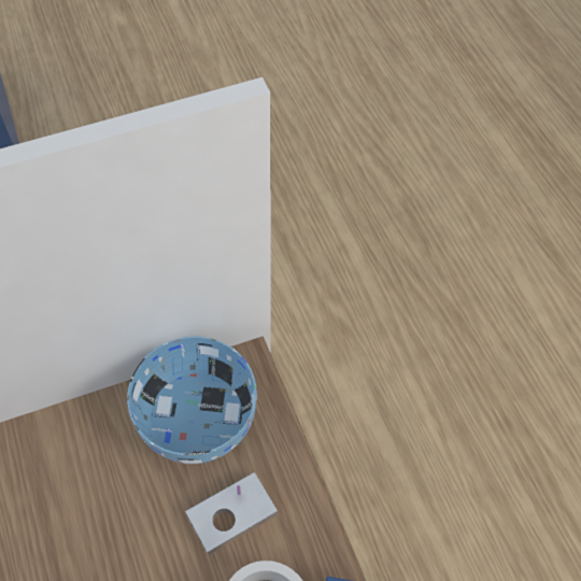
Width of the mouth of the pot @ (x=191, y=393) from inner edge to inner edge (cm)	15.0 cm
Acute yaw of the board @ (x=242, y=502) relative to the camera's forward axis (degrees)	57°
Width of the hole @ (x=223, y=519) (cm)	2.7 cm
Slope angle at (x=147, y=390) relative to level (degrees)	67°
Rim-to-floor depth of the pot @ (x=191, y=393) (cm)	6.6 cm
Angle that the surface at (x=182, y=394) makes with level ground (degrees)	0°
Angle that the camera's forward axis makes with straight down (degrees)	32°
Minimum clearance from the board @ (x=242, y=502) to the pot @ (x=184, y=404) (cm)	3.5 cm
